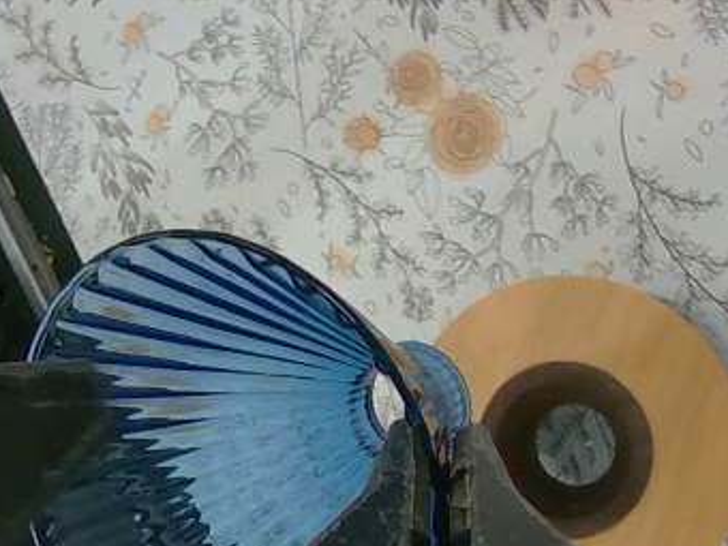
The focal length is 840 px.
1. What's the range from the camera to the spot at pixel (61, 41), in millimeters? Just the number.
542
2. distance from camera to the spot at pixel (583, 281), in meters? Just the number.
0.281
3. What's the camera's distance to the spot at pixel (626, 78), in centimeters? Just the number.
38.8
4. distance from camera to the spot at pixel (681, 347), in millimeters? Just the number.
265
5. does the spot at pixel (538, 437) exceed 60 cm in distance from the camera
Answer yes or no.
No
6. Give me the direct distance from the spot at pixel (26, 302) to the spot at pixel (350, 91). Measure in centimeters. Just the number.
23.9
